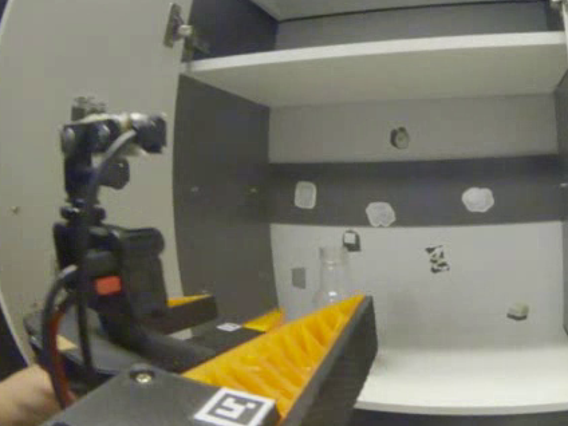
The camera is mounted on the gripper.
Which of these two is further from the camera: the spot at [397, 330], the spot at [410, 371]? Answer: The spot at [397, 330].
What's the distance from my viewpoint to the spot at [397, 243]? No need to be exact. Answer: 72 cm.
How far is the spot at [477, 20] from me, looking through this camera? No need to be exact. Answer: 59 cm.
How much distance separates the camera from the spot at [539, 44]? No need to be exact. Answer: 35 cm.
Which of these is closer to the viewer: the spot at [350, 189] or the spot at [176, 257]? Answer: The spot at [176, 257].
